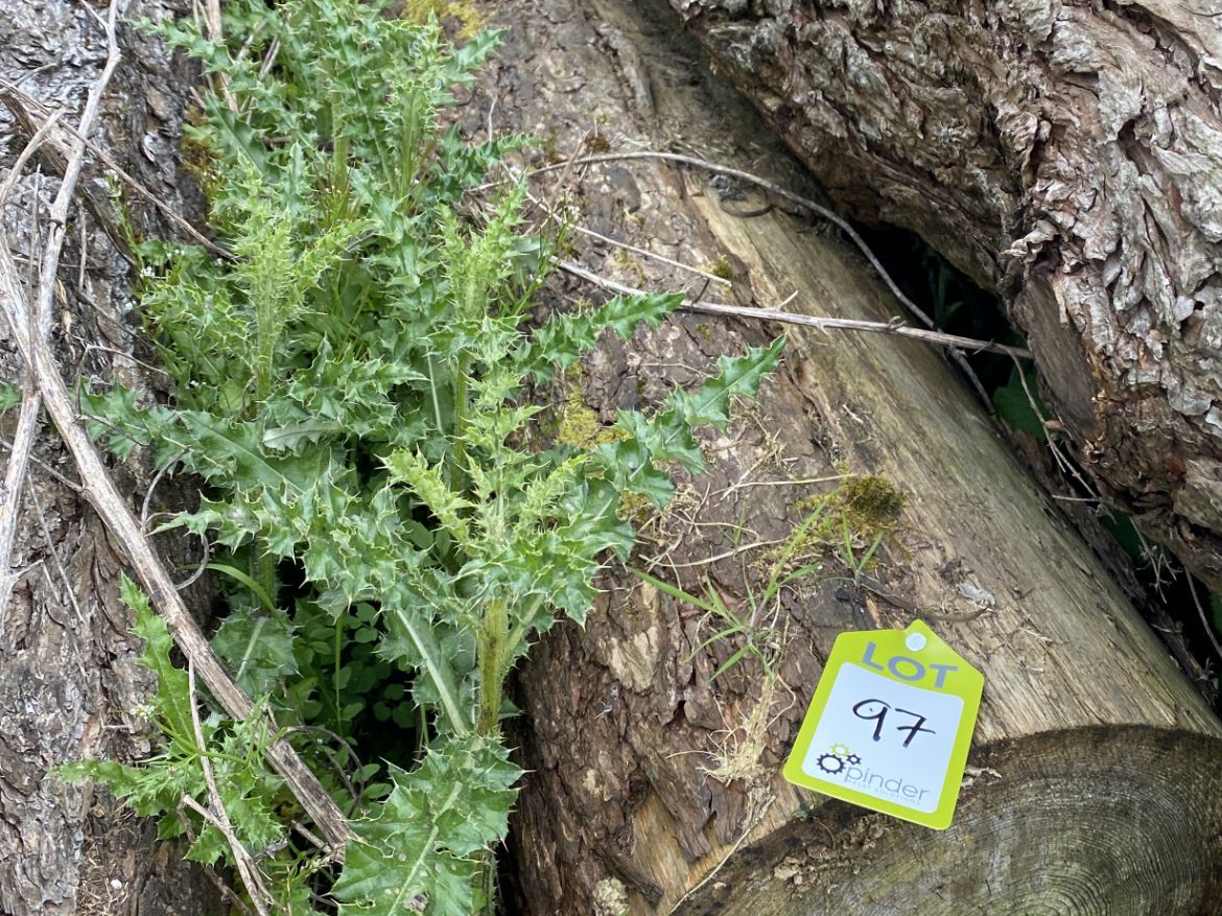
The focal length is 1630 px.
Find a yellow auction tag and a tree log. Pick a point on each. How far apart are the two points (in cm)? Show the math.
Yellow auction tag: at (891, 724), depth ≈ 97.6 cm
Tree log: at (782, 573), depth ≈ 107.2 cm
Gap in the image plane ≈ 9.7 cm
Depth gap = 107.2 - 97.6 = 9.6 cm
Total distance = sqrt(gap in the image plane^2 + depth gap^2) = sqrt(9.7^2 + 9.6^2) = 13.6 cm
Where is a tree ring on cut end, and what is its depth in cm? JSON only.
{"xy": [1007, 859], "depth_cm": 100.8}
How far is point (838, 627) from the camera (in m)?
1.048
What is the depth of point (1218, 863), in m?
1.063
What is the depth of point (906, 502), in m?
1.123
